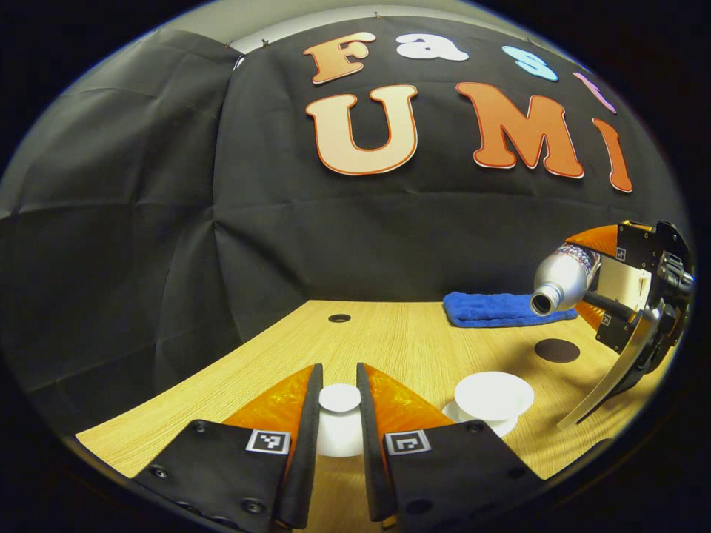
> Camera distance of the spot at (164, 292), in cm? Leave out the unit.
45.2
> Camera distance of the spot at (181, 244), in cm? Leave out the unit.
50.3
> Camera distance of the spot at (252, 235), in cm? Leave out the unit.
58.1
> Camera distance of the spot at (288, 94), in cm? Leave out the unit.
45.4
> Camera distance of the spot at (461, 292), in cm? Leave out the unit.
57.0
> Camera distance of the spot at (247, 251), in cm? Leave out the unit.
59.7
